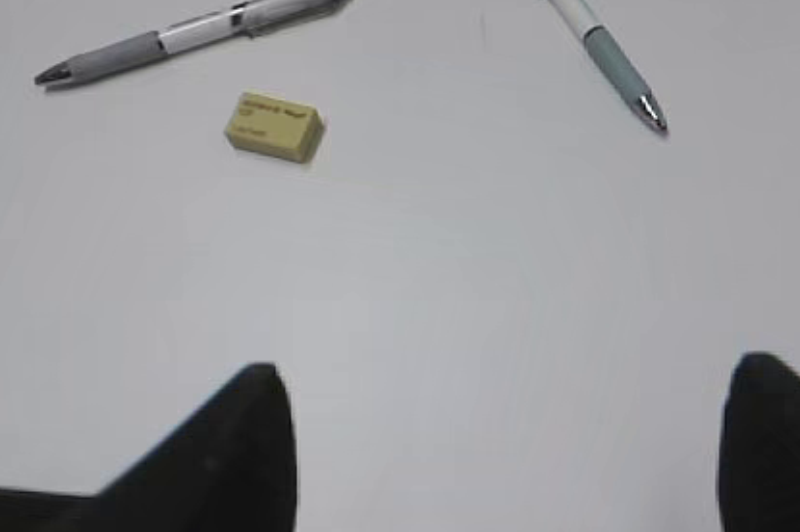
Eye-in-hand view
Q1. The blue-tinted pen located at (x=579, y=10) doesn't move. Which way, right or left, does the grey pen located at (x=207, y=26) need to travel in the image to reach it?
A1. Right.

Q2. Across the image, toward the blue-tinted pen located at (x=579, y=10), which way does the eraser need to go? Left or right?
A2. Right.

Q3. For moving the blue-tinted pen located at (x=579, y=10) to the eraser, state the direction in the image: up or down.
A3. Down.

